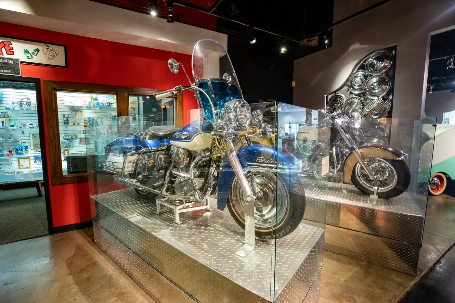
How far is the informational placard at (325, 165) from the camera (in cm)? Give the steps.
Endpoints: (325, 156), (324, 175)
Real size: about 17.7 cm
Apparent size = sqrt((325 - 324)^2 + (175 - 156)^2) = 19 px
Focal length: about 220 px
Distance = focal length * real size / apparent size = 220 * 17.7 / 19 = 204.9 cm
